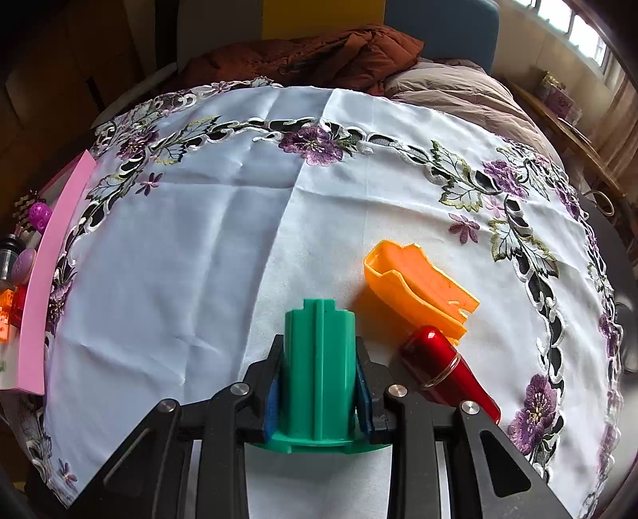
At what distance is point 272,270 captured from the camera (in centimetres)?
14.1

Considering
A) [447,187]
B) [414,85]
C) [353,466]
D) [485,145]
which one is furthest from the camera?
[414,85]

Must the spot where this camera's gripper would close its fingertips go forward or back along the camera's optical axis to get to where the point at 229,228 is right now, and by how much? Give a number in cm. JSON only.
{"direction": "forward", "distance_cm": 2.4}

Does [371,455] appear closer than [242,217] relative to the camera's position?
Yes

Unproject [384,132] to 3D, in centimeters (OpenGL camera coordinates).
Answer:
(6.7, 14.8, -20.9)

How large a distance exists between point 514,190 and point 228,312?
293 millimetres

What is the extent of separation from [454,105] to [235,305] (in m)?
0.457

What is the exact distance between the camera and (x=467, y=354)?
4.82 inches

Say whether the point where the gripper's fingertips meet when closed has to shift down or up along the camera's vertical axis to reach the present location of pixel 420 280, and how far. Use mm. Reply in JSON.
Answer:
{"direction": "up", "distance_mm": 36}

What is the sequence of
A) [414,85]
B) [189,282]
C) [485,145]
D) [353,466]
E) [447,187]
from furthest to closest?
[414,85], [485,145], [447,187], [189,282], [353,466]

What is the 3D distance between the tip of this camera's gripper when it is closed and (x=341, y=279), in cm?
4.1

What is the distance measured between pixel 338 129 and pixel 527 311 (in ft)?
0.753

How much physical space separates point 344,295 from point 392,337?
0.035 m

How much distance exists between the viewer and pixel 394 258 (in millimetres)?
125

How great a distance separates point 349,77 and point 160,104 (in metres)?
0.355

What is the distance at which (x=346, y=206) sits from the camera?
16.4cm

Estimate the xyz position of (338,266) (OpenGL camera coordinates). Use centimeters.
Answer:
(1.3, 0.8, -14.4)

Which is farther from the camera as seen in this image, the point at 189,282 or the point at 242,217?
the point at 242,217

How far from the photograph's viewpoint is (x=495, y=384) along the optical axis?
0.112 m

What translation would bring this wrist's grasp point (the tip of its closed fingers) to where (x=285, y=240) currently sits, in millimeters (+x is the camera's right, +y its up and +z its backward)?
(-21, 60, -21)

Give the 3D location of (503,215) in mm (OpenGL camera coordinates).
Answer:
(170, 58, -170)

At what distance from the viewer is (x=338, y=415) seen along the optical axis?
78mm

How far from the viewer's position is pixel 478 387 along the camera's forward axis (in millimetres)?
94

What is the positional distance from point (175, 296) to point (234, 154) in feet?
0.433

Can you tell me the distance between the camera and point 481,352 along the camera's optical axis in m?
0.122

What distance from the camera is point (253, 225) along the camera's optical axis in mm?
154
